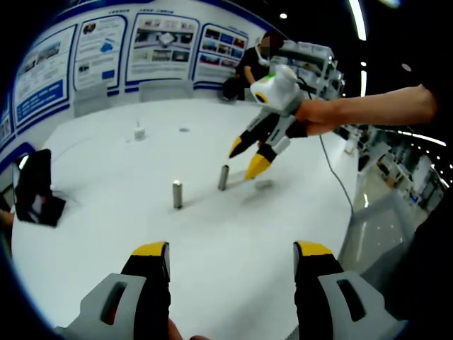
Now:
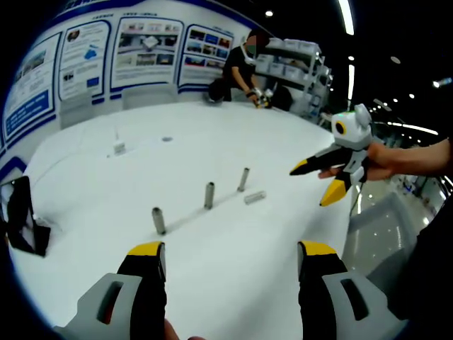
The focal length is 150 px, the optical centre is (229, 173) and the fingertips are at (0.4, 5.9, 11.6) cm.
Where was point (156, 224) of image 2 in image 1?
[174, 198]
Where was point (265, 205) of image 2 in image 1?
[274, 192]
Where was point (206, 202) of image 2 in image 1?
[220, 184]
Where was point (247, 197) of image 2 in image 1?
[258, 184]
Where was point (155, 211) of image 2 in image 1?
[175, 185]
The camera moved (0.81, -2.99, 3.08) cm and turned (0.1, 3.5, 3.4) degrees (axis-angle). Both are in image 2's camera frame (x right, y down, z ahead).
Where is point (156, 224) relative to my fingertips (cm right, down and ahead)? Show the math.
Same point in image 1: (174, 198)
Lens distortion: too large to triangulate
Depth by eye ≈ 19.5 cm
Right of the camera ≈ -10.8 cm
Down from the camera ≈ 7.6 cm
Offset = (right, down, depth) - fingertips = (-10.8, 7.6, 19.5) - (0.4, 5.9, 11.6) = (-11.2, 1.7, 7.9) cm
Between the fingers? no
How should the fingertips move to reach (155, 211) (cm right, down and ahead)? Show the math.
Same point in image 1: (175, 185)
Lens distortion: too large to triangulate
Depth by eye ≈ 18.4 cm
Right of the camera ≈ -10.1 cm
Down from the camera ≈ 5.2 cm
Offset = (right, down, depth) - fingertips = (-10.1, 5.2, 18.4) - (0.4, 5.9, 11.6) = (-10.5, -0.7, 6.8) cm
Between the fingers? no
